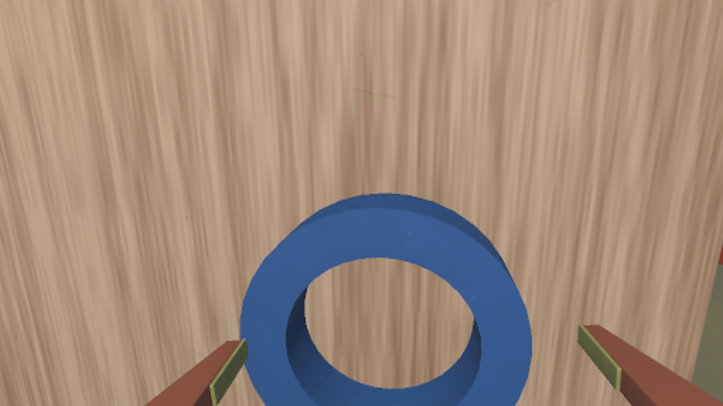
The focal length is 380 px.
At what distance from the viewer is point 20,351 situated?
208mm

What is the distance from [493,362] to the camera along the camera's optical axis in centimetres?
14.0

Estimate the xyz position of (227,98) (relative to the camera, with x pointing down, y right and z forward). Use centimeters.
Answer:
(-4.2, -5.3, 15.7)

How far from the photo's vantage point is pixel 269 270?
5.75 inches

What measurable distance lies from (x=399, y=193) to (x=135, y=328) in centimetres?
14.4

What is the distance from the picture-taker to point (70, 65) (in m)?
0.165

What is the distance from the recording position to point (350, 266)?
0.167 meters

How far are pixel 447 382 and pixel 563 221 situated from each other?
0.086 m

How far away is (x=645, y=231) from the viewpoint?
0.142m

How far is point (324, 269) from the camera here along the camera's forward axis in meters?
0.142

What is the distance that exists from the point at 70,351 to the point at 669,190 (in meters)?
0.282

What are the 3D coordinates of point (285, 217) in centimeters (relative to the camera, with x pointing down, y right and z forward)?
(0.6, -3.2, 16.6)

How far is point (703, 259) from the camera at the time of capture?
140mm

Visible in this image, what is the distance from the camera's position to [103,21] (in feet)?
0.518

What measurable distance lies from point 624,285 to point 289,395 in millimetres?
146

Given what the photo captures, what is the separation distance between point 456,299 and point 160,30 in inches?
6.38

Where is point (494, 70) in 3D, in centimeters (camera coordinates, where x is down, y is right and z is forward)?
(-5.0, 5.0, 13.7)
